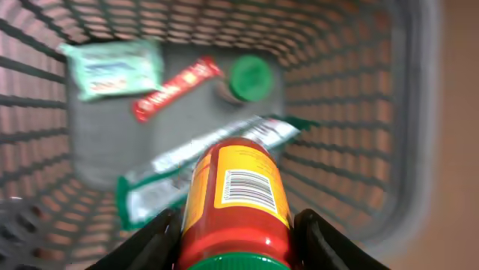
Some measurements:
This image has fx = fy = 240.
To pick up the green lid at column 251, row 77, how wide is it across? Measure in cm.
approximately 6.8 cm
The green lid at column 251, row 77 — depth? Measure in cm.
approximately 35.1 cm
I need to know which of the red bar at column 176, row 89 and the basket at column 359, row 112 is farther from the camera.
the red bar
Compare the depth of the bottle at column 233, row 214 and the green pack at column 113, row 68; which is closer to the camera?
the bottle
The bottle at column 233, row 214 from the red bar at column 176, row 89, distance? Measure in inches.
approximately 13.4 in
